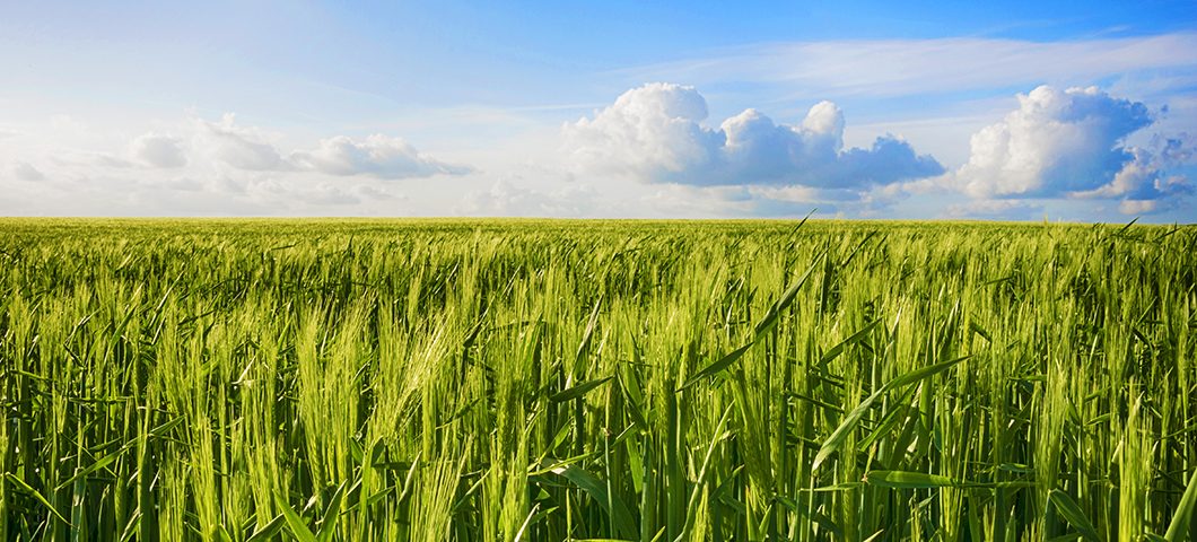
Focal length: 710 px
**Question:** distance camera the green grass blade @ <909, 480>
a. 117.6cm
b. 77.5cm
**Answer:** b.

